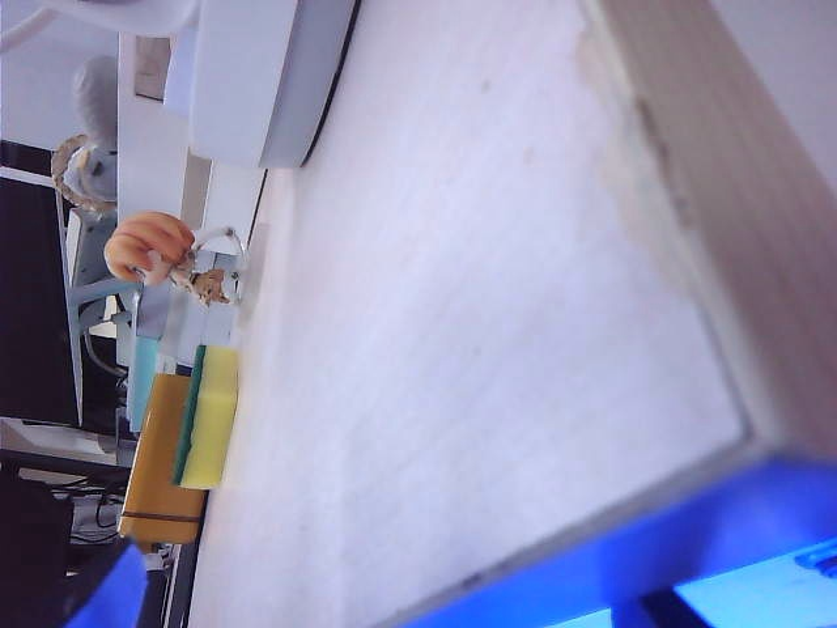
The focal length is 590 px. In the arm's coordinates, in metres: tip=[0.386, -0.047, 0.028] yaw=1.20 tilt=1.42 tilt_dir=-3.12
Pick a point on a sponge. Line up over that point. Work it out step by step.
Sponge: at (213, 389)
Spot straight below the gripper: (377, 544)
Offset right in the image ≈ -0.305 m
Offset up in the image ≈ 0.164 m
Image right, in the arm's axes = (cos(yaw), sin(yaw)) = (cos(1.20), sin(1.20)) = (0.362, 0.932)
Image up, in the arm's axes = (-sin(yaw), cos(yaw)) = (-0.932, 0.362)
Move = offset right · image right + offset up · image up = -0.305 · (0.362, 0.932) + 0.164 · (-0.932, 0.362) = (-0.263, -0.225) m
Target = tip + move = (0.386, -0.047) + (-0.263, -0.225) = (0.123, -0.272) m
Distance to move = √((-0.263)² + (-0.225)²) = 0.346 m
Lined up before the move (within 0.02 m)? 0.346 ≥ 0.02, so no
